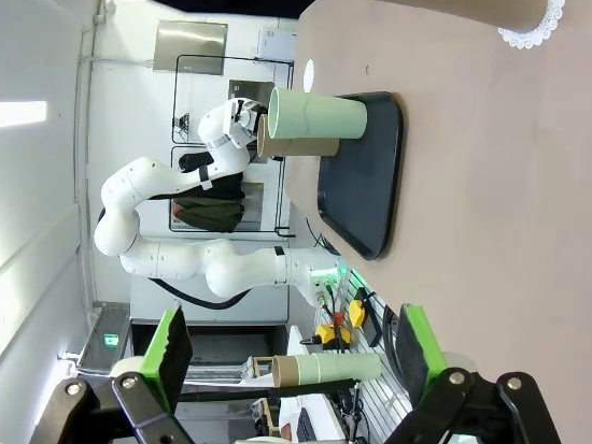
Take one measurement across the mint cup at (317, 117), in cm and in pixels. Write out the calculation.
Physical size ≈ 6.9 cm
Edges: (317, 95), (317, 137)
Size in the image = 137 - 95 = 42 px
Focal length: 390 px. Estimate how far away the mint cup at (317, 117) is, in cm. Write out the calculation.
Depth = focal length × physical size / size in the image = 390 × 6.9 / 42 = 64.1 cm
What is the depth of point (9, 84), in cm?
207.7
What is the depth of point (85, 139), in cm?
362.8
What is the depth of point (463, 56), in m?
0.385
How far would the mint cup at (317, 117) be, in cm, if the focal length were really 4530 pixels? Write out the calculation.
Depth = focal length × physical size / size in the image = 4530 × 6.9 / 42 = 744.2 cm
